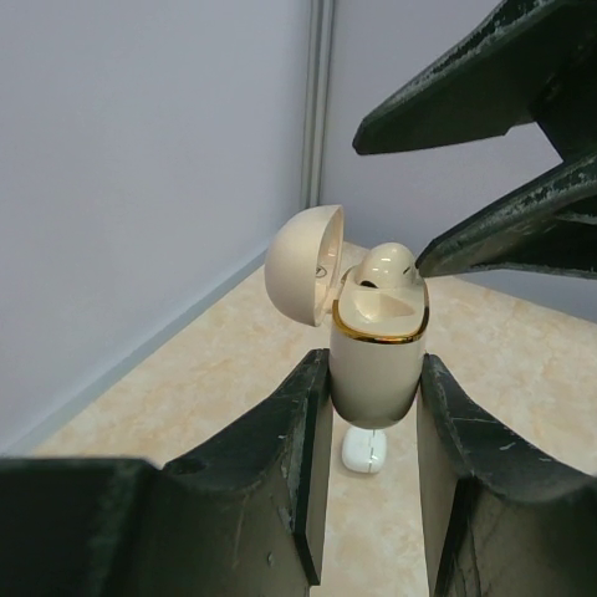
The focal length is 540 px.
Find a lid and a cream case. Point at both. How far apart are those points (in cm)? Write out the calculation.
Lid: at (302, 260), depth ≈ 11.6 cm
Cream case: at (379, 305), depth ≈ 12.3 cm
Gap in the image plane ≈ 1.9 cm
Depth gap = 12.3 - 11.6 = 0.7 cm
Straight-line distance = √(gap in the image plane² + depth gap²) = √(1.9² + 0.7²) = 2.0 cm
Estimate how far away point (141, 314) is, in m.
0.677
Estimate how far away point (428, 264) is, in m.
0.135
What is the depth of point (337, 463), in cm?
55.6
